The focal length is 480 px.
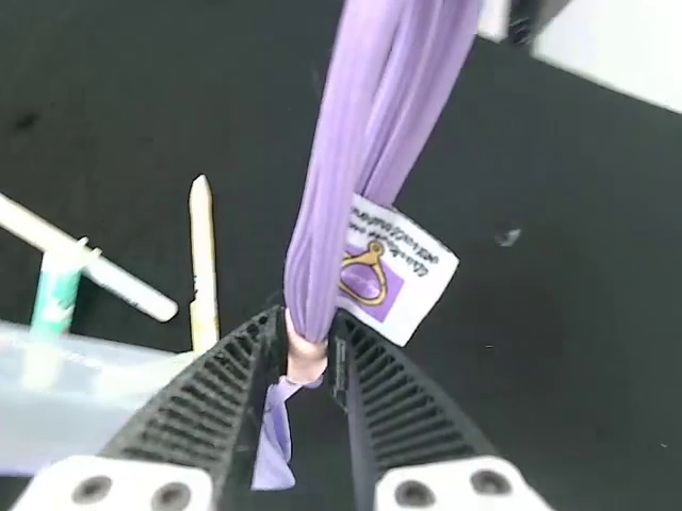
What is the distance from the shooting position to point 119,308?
1.047 ft

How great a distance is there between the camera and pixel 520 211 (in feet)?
1.287

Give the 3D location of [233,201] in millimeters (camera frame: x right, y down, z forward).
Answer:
(-73, -35, 349)

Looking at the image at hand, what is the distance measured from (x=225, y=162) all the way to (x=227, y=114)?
0.125ft

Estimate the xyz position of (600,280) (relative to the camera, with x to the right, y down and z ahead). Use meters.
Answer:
(0.215, 0.024, 0.393)

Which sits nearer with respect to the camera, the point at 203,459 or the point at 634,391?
the point at 203,459

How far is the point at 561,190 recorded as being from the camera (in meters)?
0.404

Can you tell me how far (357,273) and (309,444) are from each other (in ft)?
0.770

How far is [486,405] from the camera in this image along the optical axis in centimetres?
35.4

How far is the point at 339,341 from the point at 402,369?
0.018 meters

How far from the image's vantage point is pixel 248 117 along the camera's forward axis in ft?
1.198

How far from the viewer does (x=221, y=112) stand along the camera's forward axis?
1.187 ft

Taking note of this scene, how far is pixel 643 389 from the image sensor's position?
38.0cm

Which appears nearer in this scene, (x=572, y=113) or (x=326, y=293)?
(x=326, y=293)

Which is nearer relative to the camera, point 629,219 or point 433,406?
point 433,406

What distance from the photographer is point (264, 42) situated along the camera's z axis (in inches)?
14.96

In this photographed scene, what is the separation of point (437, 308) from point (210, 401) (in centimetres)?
28.6
